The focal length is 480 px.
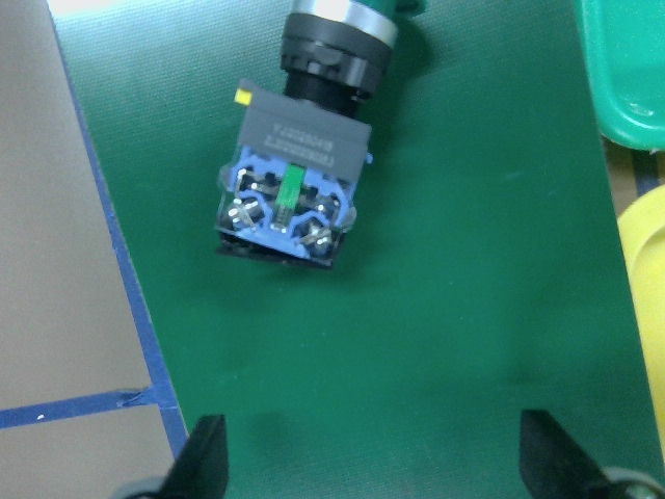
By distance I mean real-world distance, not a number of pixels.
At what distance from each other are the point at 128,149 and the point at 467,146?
10.4 centimetres

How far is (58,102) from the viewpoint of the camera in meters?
0.221

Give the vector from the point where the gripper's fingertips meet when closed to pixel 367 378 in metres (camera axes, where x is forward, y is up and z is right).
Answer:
(-0.004, 0.017, -0.002)

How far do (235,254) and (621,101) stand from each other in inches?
6.19

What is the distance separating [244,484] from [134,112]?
127mm

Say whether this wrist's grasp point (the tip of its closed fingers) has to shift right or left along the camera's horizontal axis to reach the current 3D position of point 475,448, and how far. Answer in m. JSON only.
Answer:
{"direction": "right", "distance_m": 0.034}

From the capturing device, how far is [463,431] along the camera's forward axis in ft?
0.511

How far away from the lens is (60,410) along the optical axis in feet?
0.799

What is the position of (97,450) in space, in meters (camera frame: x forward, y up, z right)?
(0.245, -0.105, -0.124)

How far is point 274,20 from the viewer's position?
0.468 feet

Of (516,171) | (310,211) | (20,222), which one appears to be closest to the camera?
(310,211)

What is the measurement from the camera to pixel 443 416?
0.511ft

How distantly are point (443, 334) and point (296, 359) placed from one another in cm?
4.8

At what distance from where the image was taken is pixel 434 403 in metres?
0.155

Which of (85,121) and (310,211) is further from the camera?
(85,121)

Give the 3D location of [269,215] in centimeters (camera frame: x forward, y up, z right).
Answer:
(11.5, 0.7, -1.7)

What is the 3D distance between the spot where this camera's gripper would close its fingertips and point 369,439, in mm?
4

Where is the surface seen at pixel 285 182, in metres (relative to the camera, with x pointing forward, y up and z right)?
(0.113, 0.015, -0.013)

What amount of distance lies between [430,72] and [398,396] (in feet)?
0.332

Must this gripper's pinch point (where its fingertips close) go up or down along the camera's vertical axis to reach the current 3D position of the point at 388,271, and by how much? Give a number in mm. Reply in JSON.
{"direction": "up", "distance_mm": 52}

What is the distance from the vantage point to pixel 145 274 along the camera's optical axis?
0.505 ft

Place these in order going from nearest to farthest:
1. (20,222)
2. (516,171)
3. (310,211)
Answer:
(310,211) < (516,171) < (20,222)

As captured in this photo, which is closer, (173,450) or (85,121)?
(85,121)

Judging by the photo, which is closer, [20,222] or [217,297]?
[217,297]

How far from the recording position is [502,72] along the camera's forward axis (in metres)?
0.140

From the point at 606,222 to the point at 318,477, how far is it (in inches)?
4.83

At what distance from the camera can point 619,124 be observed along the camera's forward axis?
18.1 centimetres
